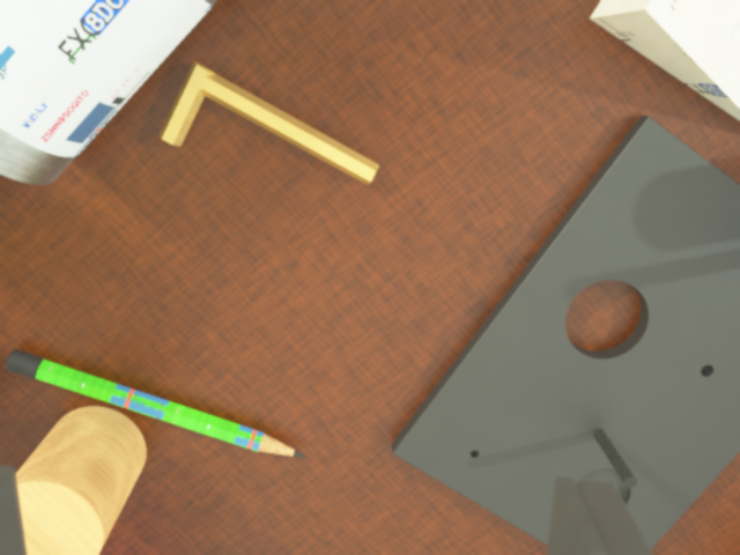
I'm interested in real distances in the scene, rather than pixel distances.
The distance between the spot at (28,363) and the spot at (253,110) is 6.0 inches.
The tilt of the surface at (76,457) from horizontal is 90°.
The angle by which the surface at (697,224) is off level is 0°.
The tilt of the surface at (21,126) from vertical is 57°.
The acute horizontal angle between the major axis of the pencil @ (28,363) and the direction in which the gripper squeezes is 20°.
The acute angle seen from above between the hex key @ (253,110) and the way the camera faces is 57°.
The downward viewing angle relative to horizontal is 73°.
